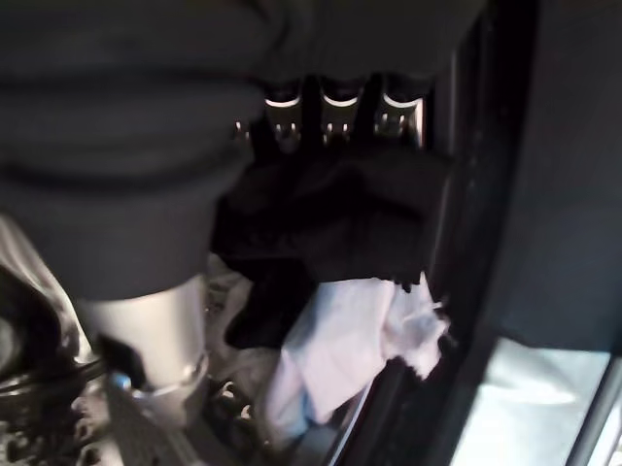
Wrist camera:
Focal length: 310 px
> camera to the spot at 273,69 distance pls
The spot at 273,69 sits about 6.6 cm away.
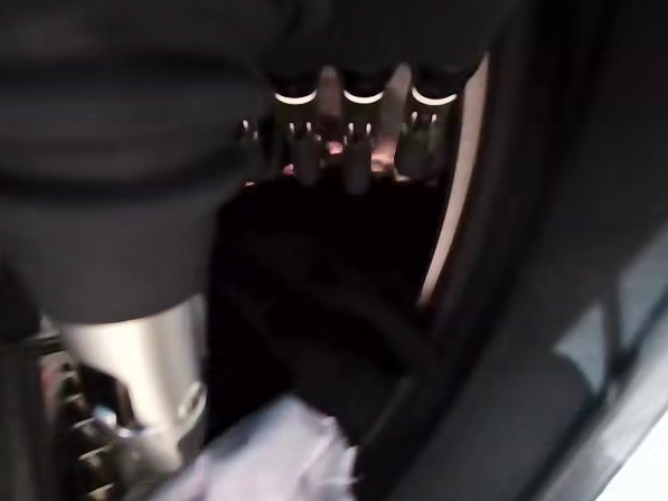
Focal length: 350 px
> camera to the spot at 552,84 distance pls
The spot at 552,84 sits about 12.7 cm away.
